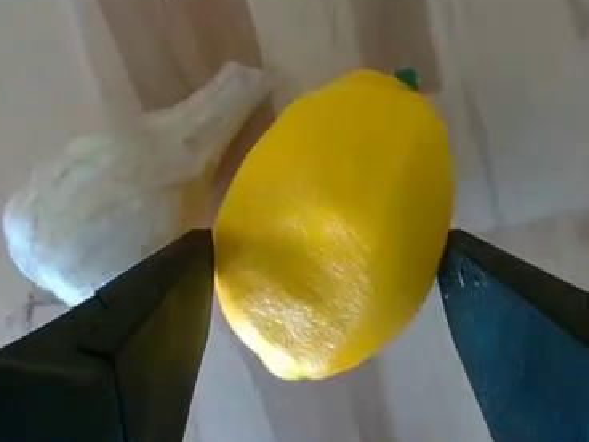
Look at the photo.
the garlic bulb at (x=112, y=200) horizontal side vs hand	left
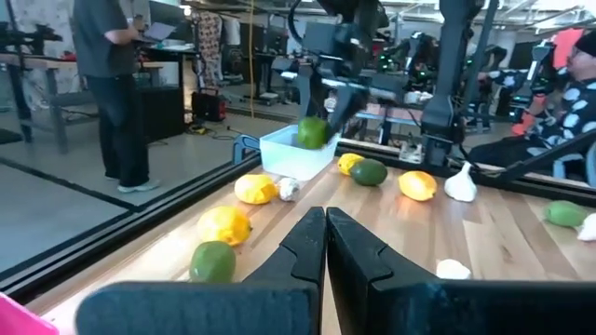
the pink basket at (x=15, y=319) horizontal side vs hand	left
